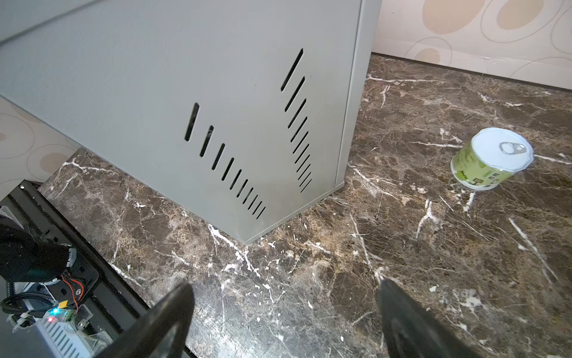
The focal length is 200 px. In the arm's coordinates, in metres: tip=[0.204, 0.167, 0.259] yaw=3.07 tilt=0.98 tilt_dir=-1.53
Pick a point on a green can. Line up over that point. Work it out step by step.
Green can: at (495, 155)
Where the gripper would land: (310, 294)
Gap right in the picture ~ 0.293 m
Gap up in the picture ~ 0.167 m
Picture right, in the arm's axes = (cos(yaw), sin(yaw)) = (cos(3.07), sin(3.07)) = (-0.997, 0.072)
Picture up, in the arm's axes = (-sin(yaw), cos(yaw)) = (-0.072, -0.997)
Move = gap right * picture right + gap up * picture up = 0.293 * (-0.997, 0.072) + 0.167 * (-0.072, -0.997) = (-0.304, -0.145) m
New position = tip + move = (0.204, 0.167) + (-0.304, -0.145) = (-0.100, 0.022) m
Length of the move = sqrt((-0.304)**2 + (-0.145)**2) = 0.337 m
Lined up already (within 0.02 m)? 0.337 >= 0.02, so no
